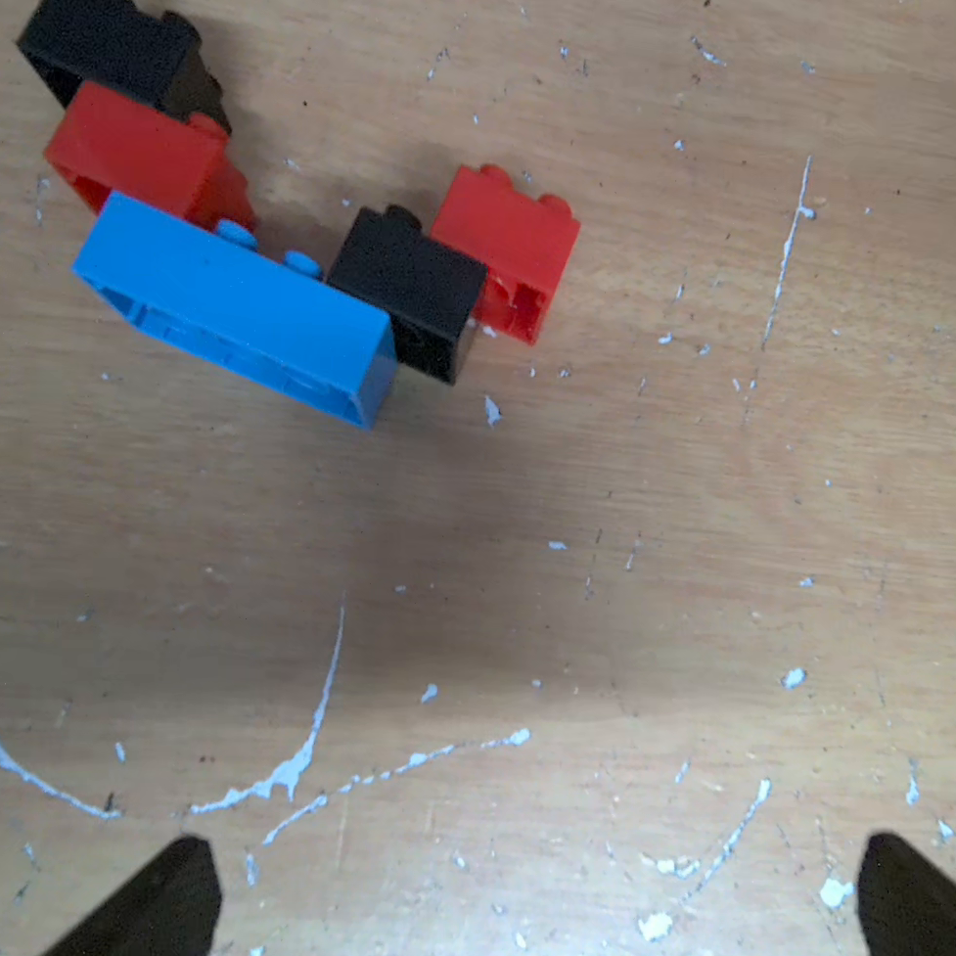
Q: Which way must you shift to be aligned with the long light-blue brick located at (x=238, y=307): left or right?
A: Left.
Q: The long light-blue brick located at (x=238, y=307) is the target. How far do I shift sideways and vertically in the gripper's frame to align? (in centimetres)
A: Left 6.0 centimetres; up 5.8 centimetres.
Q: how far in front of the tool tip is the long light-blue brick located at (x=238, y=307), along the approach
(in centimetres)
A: ~8.0 centimetres.
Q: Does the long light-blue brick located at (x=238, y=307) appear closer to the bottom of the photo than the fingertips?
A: No.
